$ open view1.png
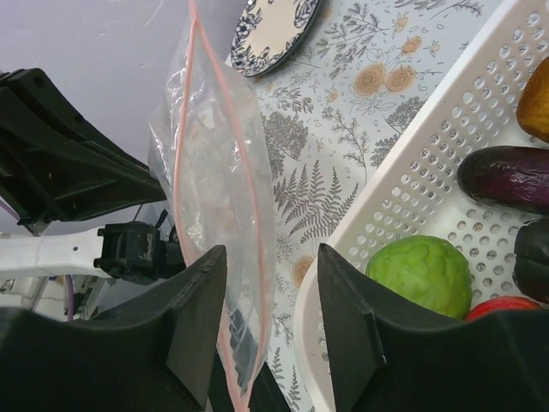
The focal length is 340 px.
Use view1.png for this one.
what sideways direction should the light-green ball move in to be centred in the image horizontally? left
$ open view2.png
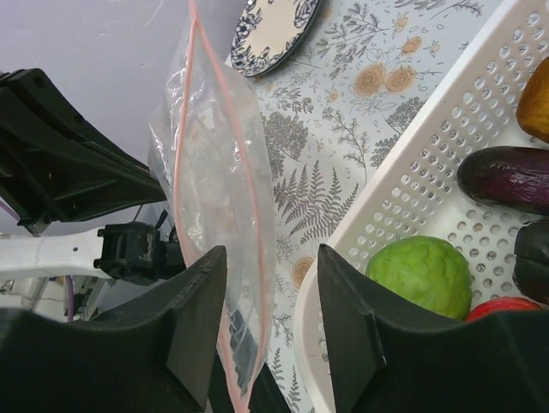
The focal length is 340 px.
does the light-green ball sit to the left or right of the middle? right
